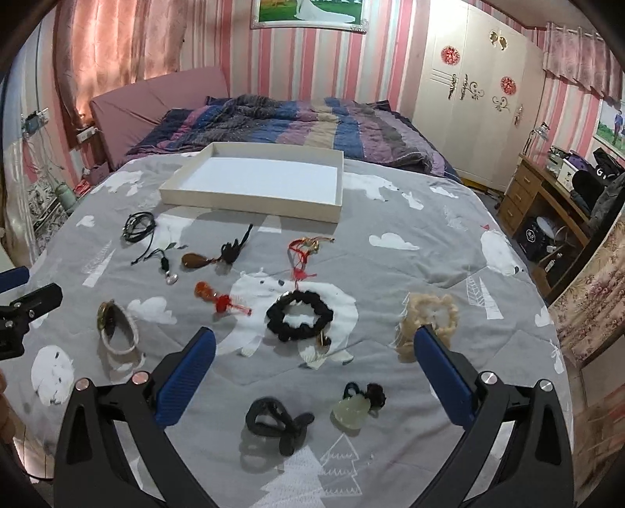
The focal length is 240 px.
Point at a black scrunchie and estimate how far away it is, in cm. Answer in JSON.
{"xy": [285, 332], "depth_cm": 23.0}
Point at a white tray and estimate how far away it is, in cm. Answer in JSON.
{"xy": [287, 180], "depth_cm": 46.1}
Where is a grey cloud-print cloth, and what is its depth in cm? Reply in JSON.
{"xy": [406, 233], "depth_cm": 37.7}
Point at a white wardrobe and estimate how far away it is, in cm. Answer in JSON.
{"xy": [472, 129], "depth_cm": 190.6}
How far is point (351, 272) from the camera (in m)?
0.309
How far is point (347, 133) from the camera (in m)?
1.367
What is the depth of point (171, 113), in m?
1.402
